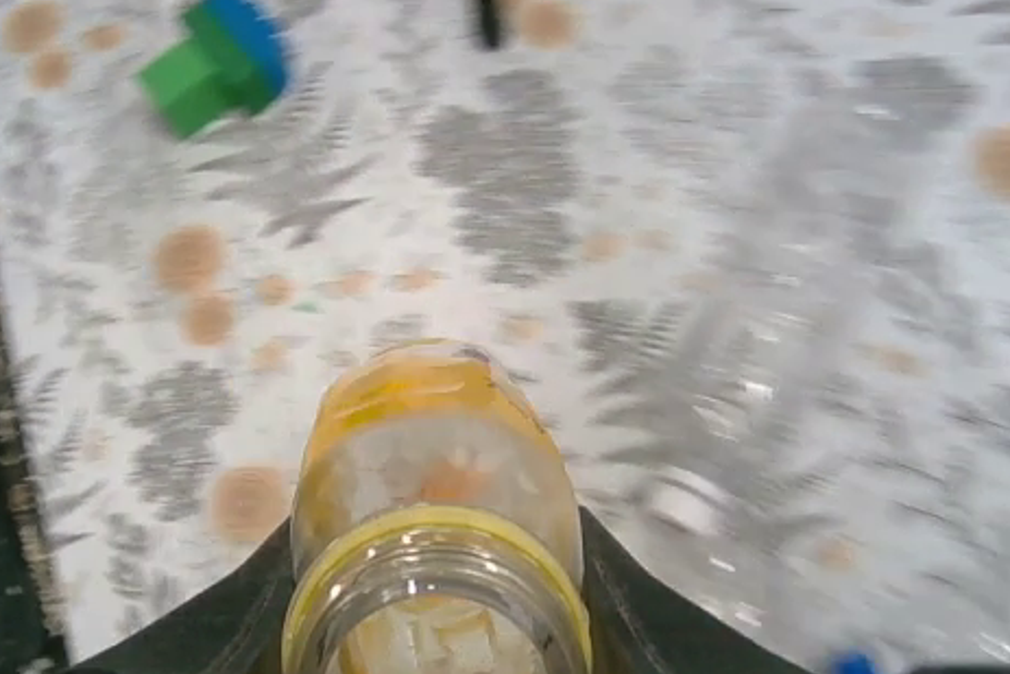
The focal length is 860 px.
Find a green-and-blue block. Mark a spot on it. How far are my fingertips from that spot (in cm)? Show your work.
Where the fingertips would meet: pixel (448, 521), depth ≈ 14.9 cm
Green-and-blue block: pixel (214, 55), depth ≈ 47.2 cm
Ahead = object depth − fingertip depth = 47.2 − 14.9 = 32.3 cm
Right of the fingertips ≈ -13.3 cm
Down from the fingertips ≈ -21.6 cm
Straight-line distance = √(ahead² + right² + down²) = √(32.3² + (-13.3)² + (-21.6)²) = 41.1 cm
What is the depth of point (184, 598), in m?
0.42
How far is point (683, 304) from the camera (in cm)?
42.0
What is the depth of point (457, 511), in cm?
10.9
